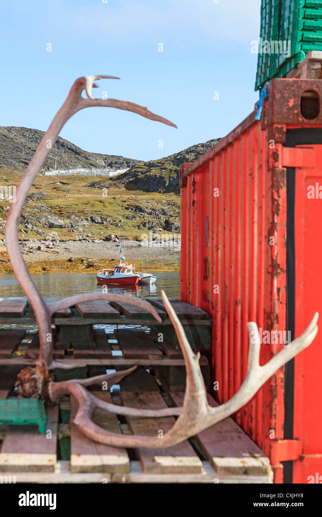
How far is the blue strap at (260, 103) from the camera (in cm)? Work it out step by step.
Opposite edges: (267, 82), (255, 120)
Real size ≈ 29.5 cm
Size in the image = √((267 − 255)² + (120 − 82)²) = 40 px
Focal length ≈ 460 px
Distance = focal length × real size / size in the image = 460 × 29.5 / 40 = 339.2 cm
